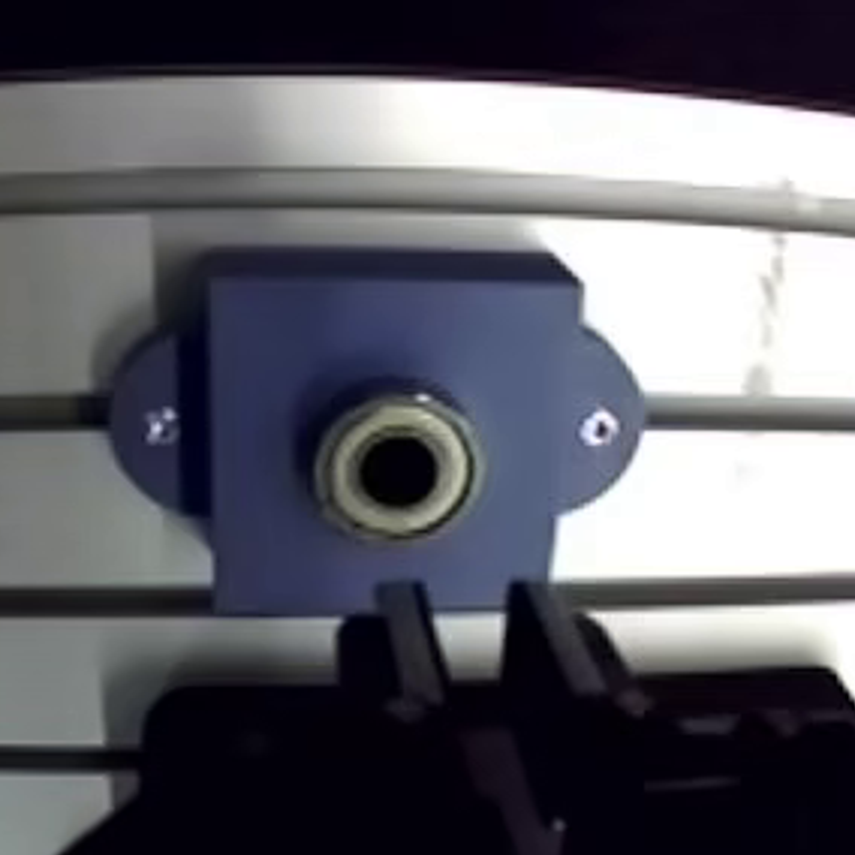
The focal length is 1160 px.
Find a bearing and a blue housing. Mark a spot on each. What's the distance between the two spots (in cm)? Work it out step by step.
Bearing: at (338, 471), depth ≈ 22.7 cm
Blue housing: at (290, 365), depth ≈ 22.8 cm
Gap across the image ≈ 2.3 cm
Depth gap = 22.8 − 22.7 = 0.1 cm
Total distance = √(gap across the image² + depth gap²) = √(2.3² + 0.1²) = 2.3 cm
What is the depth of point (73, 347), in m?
0.251
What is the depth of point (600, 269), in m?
0.244
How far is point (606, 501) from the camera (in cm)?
27.0
